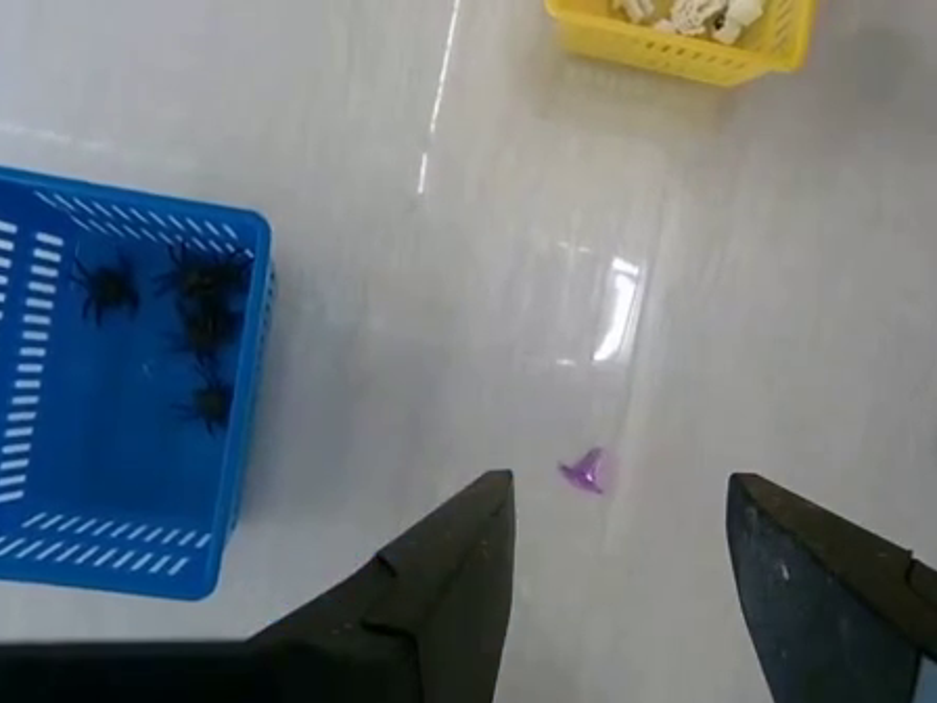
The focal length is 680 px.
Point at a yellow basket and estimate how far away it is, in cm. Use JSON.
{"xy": [601, 34], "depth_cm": 29.5}
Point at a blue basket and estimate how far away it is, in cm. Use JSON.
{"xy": [76, 482], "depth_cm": 30.3}
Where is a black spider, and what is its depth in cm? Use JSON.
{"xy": [210, 275], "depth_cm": 30.4}
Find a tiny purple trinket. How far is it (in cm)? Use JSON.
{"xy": [582, 471], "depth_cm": 33.6}
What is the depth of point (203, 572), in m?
0.272
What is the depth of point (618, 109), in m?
0.334
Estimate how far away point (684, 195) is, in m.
0.339
